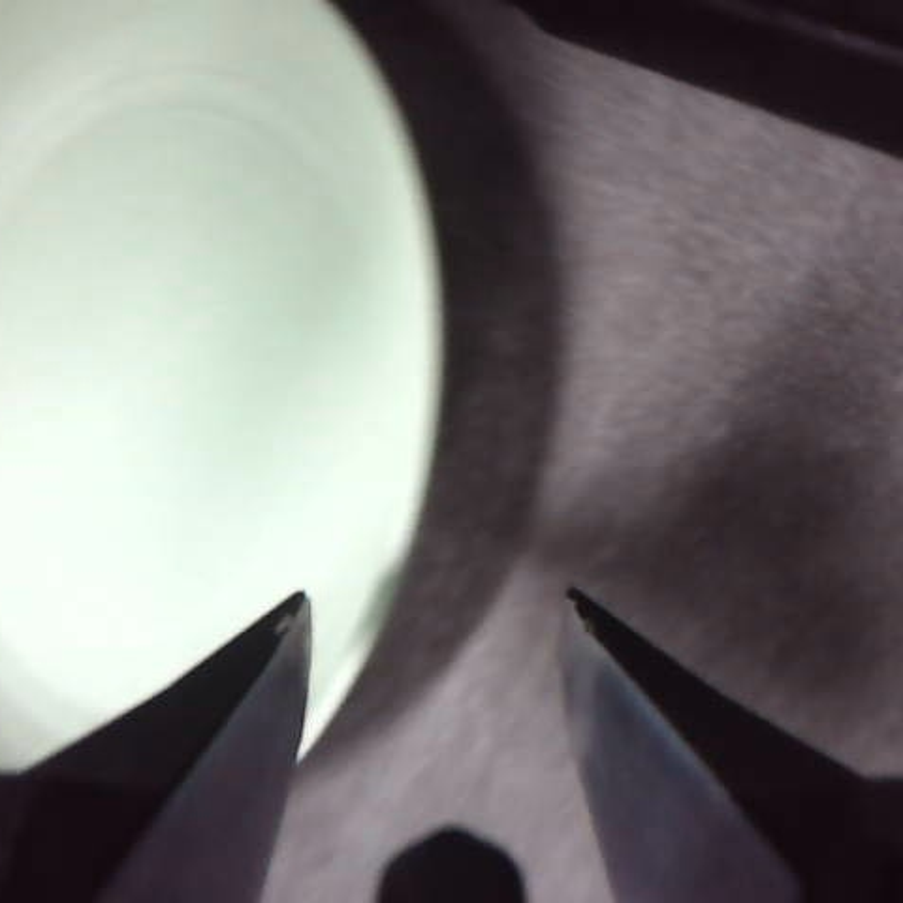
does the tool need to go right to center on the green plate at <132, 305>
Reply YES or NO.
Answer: NO
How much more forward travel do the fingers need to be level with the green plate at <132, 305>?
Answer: 91 mm
